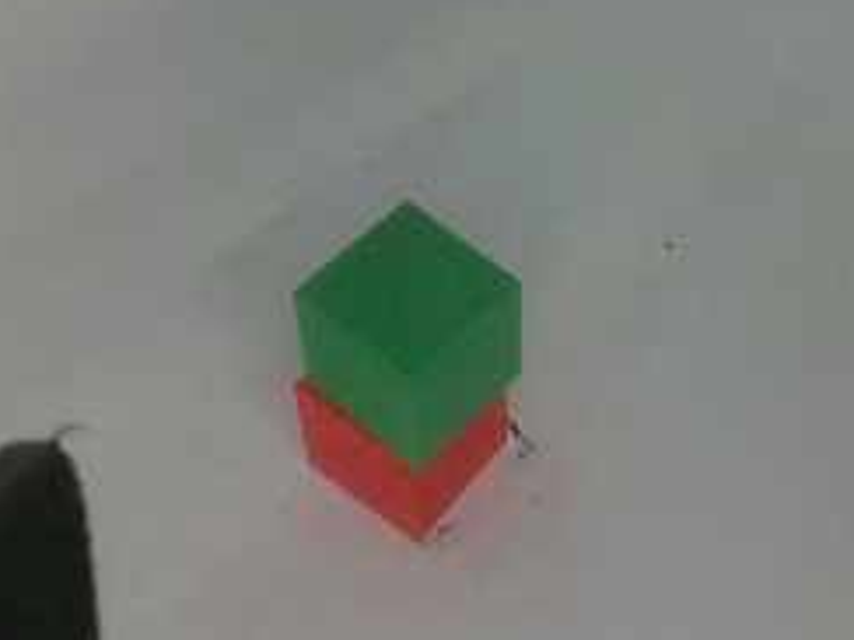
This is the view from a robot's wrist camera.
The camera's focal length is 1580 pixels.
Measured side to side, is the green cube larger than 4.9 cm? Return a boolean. True
